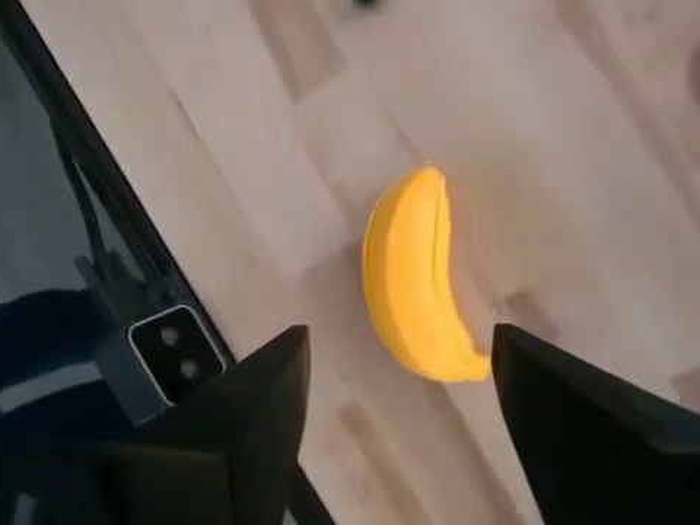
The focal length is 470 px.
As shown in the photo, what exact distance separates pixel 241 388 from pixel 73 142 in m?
0.247

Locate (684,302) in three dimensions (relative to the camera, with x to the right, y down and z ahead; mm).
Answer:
(139, 17, 191)

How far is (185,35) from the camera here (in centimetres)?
23.2

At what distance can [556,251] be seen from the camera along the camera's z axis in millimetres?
202

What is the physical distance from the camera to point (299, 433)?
0.094m

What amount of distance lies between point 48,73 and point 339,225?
0.601ft

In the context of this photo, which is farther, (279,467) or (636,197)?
(636,197)

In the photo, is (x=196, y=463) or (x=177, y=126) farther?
(x=177, y=126)

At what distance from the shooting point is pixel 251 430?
0.219 ft

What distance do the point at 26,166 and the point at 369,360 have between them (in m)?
1.394

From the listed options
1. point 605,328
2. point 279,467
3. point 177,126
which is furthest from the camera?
point 177,126

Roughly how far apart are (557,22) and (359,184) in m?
0.105

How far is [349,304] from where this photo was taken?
23.3cm

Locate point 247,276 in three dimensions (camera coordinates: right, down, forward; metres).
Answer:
(-0.053, 0.007, 0.247)

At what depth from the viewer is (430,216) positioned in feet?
0.630

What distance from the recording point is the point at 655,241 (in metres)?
0.190

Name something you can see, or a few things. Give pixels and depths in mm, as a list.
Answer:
- banana (419, 277): 191 mm

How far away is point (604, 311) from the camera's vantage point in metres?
0.200
